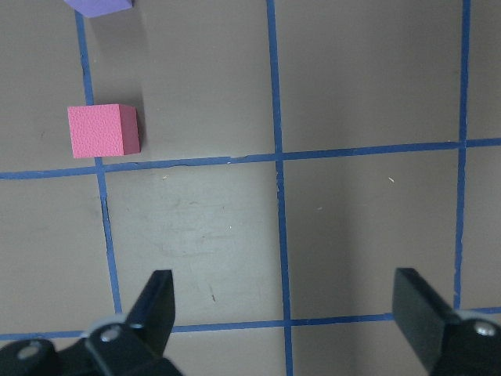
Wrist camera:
[request] fingers -> the pinkish-red block at (x=102, y=131): lateral, vertical, depth? Don't guess: give "None" if it isn't shown.
[reply] It's 0.195 m to the left, 0.047 m up and 0.272 m forward.
